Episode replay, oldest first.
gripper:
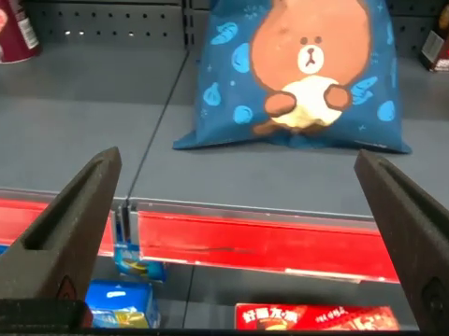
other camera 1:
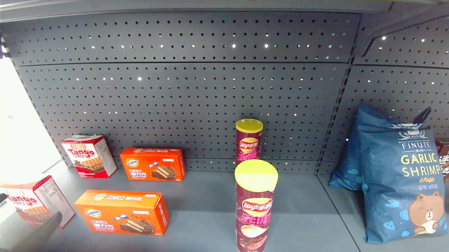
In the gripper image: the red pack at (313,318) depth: 458 mm
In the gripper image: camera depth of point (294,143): 274 mm
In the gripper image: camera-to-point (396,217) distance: 97 mm
